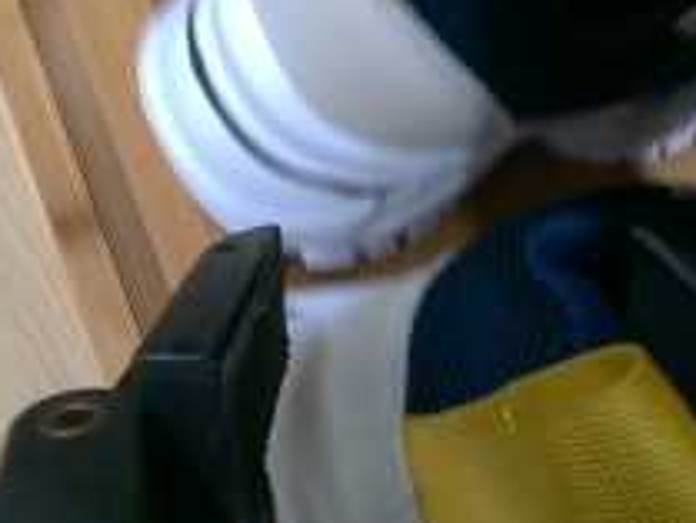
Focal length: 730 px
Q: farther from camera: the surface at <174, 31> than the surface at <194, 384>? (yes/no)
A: Yes.
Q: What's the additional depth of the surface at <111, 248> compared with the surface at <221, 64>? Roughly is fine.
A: 20 centimetres.
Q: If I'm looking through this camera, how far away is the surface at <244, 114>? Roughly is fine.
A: 15 centimetres.
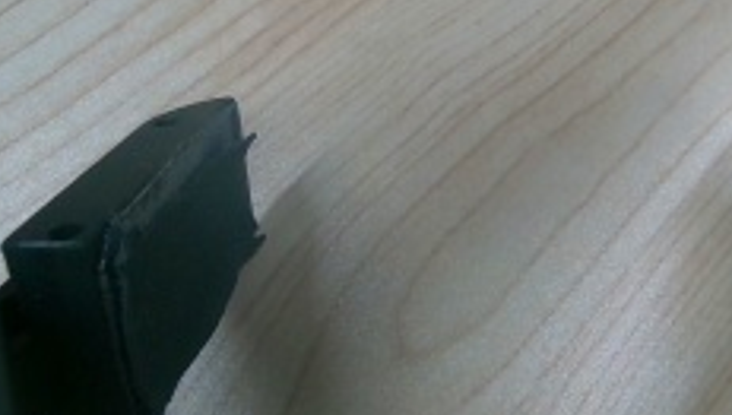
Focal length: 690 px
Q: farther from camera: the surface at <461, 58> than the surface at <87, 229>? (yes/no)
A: Yes.
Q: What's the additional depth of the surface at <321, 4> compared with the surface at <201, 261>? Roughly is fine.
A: 4 centimetres.
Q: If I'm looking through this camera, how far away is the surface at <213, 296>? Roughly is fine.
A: 9 centimetres.
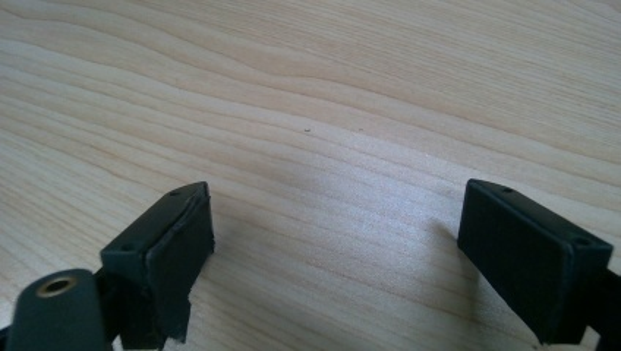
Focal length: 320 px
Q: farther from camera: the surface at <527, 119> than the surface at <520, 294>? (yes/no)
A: Yes.
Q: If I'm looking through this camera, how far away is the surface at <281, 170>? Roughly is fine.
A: 12 centimetres.
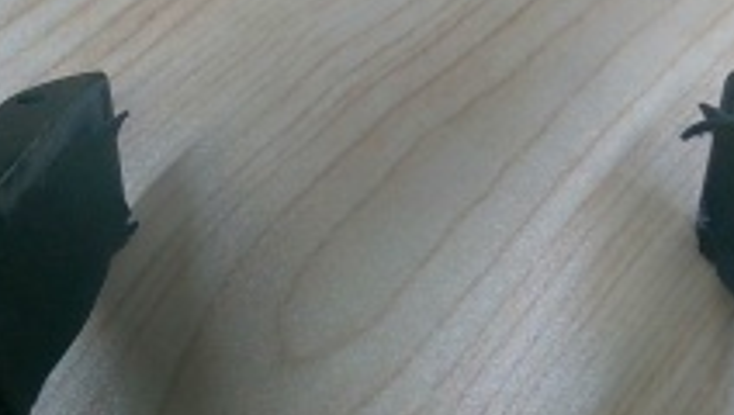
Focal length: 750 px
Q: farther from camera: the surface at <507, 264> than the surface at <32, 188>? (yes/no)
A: Yes.
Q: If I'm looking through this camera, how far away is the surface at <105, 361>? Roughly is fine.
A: 10 centimetres.
